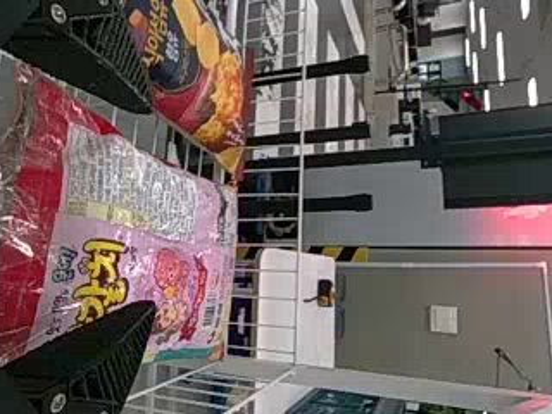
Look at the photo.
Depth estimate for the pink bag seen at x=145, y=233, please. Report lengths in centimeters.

23.9 cm.

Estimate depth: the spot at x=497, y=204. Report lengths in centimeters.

119.2 cm.

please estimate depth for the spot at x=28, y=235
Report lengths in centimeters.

18.3 cm.

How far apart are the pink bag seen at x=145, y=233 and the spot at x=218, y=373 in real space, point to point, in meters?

0.185 m.

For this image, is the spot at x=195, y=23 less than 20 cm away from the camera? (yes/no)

No.

